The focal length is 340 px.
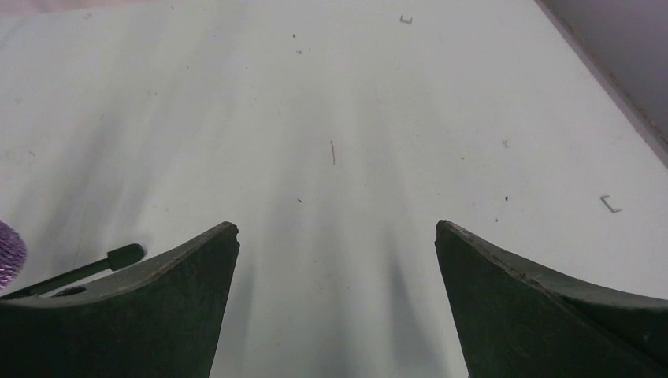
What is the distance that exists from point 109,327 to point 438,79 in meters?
0.326

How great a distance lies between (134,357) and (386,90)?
11.67 inches

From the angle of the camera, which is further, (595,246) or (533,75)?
(533,75)

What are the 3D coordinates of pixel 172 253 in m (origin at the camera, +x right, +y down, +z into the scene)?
(-0.051, 0.020, 0.105)

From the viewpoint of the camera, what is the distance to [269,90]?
337 mm

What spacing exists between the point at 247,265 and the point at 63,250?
14.6cm

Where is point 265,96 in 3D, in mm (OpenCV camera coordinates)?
(-70, -92, 332)

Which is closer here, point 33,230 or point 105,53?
point 33,230

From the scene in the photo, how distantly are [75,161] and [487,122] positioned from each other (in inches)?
14.45

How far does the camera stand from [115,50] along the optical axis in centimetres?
40.5

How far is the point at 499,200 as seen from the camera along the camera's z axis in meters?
0.245

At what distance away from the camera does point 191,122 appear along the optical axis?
1.051ft

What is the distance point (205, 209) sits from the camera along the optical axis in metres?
0.262

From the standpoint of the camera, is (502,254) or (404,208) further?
(404,208)

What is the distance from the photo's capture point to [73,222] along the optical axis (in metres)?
0.265

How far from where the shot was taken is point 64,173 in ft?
0.972

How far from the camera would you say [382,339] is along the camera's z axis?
19.9 centimetres
